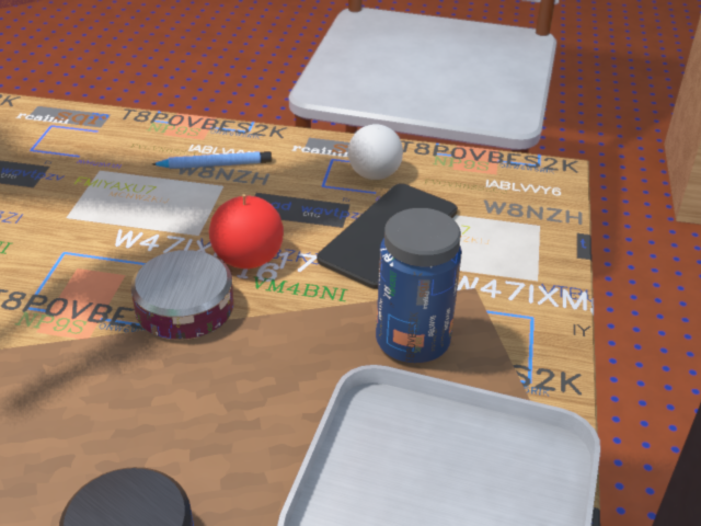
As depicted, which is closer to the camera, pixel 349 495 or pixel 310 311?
pixel 349 495

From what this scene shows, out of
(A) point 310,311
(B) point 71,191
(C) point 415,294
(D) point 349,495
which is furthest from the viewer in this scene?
(B) point 71,191

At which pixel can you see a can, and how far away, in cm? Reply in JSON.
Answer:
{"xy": [182, 295], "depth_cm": 75.8}

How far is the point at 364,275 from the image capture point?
0.826 m

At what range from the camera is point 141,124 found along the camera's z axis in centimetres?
103.3

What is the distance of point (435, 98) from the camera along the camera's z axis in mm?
1604

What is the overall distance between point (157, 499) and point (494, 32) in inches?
55.63

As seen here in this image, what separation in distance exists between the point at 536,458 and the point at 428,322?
0.130 m

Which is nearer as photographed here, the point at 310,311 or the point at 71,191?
the point at 310,311

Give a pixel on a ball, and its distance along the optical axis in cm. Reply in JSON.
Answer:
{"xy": [375, 151], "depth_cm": 91.9}

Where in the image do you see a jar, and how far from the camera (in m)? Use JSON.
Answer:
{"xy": [417, 284], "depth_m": 0.692}

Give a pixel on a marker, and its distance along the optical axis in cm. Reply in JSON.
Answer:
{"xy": [216, 160], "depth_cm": 96.3}

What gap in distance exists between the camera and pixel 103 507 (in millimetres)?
596

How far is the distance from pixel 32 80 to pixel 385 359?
2106 millimetres

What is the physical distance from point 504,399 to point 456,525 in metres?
0.113

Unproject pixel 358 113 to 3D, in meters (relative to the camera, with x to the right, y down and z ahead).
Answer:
(0.014, -0.255, 1.562)

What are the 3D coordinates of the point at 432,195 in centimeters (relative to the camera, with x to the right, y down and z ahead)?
(8.2, -6.8, 92.5)

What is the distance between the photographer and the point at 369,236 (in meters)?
0.871

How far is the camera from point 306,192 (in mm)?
938

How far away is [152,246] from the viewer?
0.865 m

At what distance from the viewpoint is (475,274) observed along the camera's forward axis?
0.844 meters
